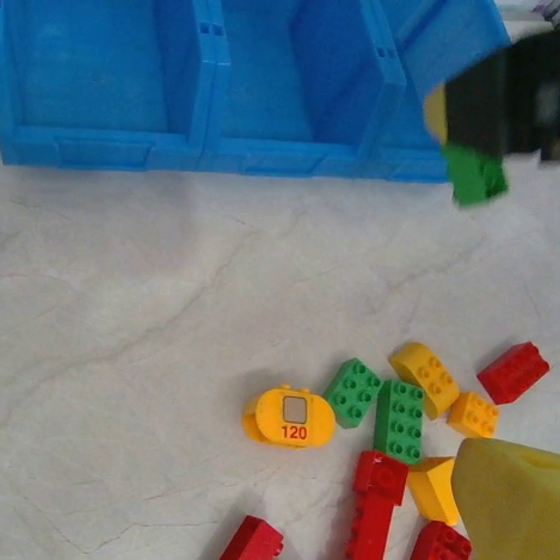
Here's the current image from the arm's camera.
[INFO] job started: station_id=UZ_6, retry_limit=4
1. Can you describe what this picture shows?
Red, green and yellow toy building blocks lie on a pale marbled surface near blue bins, with parts of a gripper at the right edge and a green block by one of its fingers.
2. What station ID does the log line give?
UZ_6
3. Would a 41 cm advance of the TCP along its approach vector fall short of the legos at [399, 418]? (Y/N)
N.
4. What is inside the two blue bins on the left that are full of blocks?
Those two blue bins are not full of blocks; they look empty.
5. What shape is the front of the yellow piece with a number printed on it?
A rounded oval
